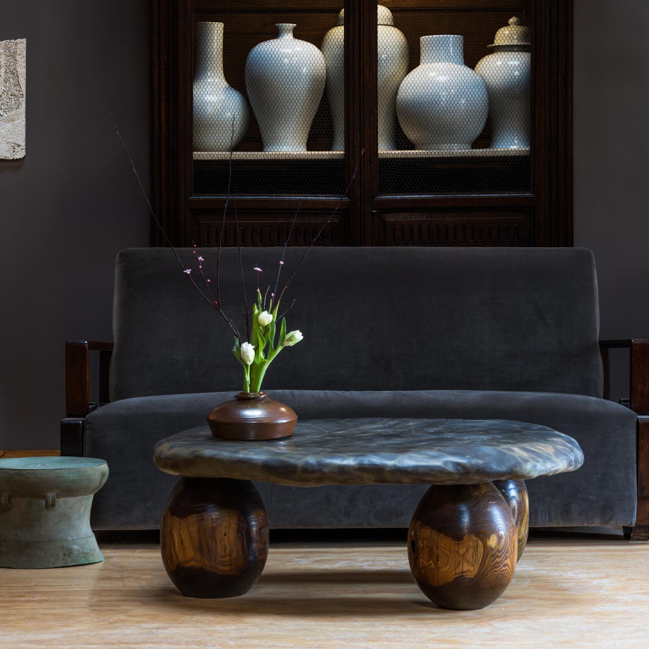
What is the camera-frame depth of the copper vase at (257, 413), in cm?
489.5
